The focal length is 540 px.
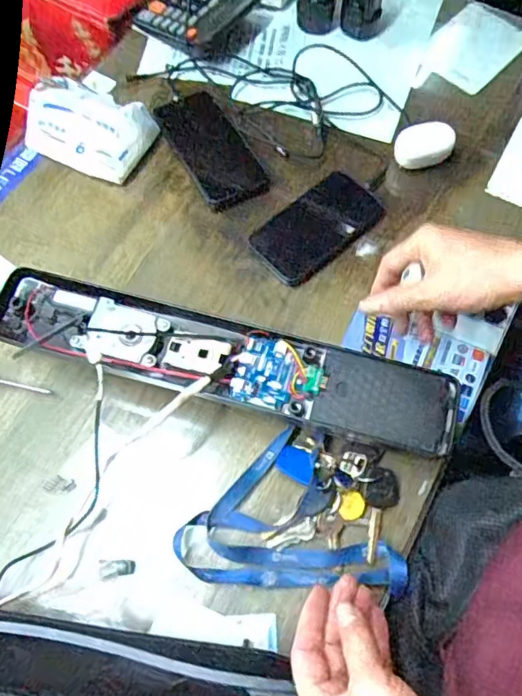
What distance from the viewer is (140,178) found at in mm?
635

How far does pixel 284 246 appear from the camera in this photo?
0.587 m

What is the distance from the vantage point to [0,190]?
2.135ft

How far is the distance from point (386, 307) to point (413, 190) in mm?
246

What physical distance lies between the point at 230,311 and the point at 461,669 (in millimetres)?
370

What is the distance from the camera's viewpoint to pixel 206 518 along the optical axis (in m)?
0.470

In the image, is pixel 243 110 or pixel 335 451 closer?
pixel 335 451

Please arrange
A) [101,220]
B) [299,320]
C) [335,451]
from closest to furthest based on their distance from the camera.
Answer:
[335,451] < [299,320] < [101,220]

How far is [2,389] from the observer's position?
0.536 metres

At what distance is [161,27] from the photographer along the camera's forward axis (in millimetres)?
727

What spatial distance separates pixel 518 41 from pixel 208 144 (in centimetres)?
44.6

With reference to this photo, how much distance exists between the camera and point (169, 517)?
0.495 metres

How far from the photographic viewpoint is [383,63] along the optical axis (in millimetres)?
750

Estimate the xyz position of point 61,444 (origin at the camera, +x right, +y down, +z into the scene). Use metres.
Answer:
(-0.189, 0.092, 0.514)

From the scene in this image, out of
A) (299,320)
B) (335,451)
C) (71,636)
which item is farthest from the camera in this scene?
(299,320)

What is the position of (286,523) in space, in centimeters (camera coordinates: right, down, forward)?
(2.2, 15.1, 46.7)

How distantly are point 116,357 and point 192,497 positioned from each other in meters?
0.147

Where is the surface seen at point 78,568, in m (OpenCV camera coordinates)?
(-0.155, 0.187, 0.461)

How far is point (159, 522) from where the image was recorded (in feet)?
1.616

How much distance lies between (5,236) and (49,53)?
40.5 cm

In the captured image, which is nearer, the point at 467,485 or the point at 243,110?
the point at 467,485

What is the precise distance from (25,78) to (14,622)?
91.3 cm
